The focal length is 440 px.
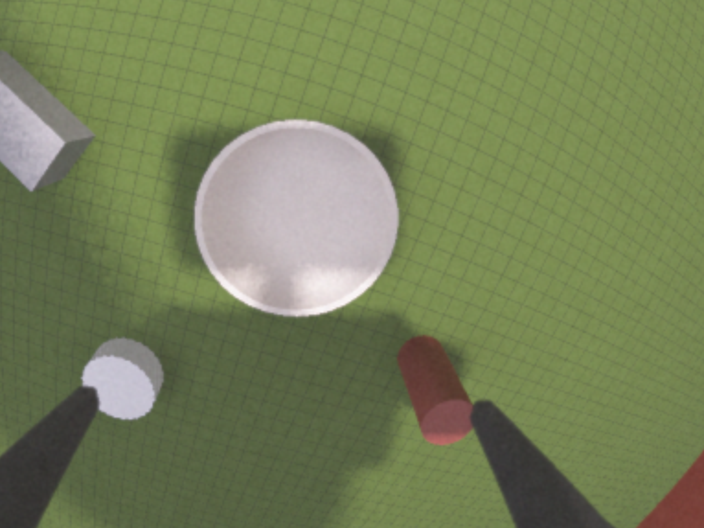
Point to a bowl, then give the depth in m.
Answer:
(296, 218), 0.204 m

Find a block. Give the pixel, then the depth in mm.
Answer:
(15, 116), 143 mm

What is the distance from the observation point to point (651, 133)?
21.1 centimetres

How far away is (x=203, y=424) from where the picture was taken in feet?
0.798

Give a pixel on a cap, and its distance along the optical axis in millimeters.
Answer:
(124,378), 205 millimeters

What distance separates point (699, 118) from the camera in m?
0.211

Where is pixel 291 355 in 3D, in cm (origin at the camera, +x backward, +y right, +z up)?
(-23.3, -3.2, -4.9)

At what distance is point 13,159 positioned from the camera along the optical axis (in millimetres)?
149

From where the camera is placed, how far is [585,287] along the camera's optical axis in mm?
240

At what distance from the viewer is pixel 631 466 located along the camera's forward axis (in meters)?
0.311

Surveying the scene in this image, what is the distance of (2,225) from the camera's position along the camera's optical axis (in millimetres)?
186

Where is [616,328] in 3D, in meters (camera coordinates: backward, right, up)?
(-0.254, 0.174, -0.036)

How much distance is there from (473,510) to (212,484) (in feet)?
0.656

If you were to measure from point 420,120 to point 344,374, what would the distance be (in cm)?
13.9

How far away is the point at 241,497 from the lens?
0.269 meters

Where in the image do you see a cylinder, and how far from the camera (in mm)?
[434, 390], 193 mm
